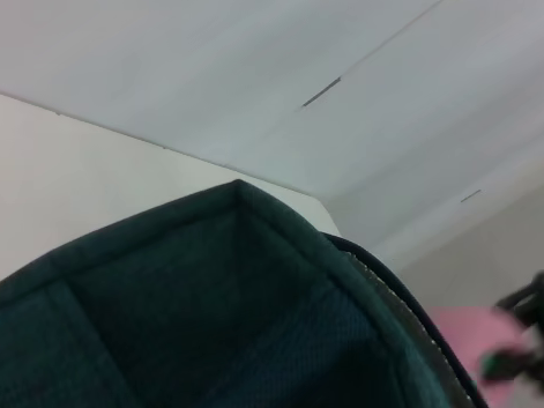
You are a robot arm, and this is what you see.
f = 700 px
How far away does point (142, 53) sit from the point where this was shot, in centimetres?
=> Somewhere near 47.3 centimetres.
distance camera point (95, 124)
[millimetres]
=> Its depth is about 521 millimetres.
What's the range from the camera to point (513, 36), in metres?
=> Roughly 0.740 metres from the viewpoint.
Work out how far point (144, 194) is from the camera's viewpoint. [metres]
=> It's roughly 0.526 metres from the lens.
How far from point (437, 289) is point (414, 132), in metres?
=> Close to 0.806 metres.
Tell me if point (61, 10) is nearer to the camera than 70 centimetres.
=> Yes.
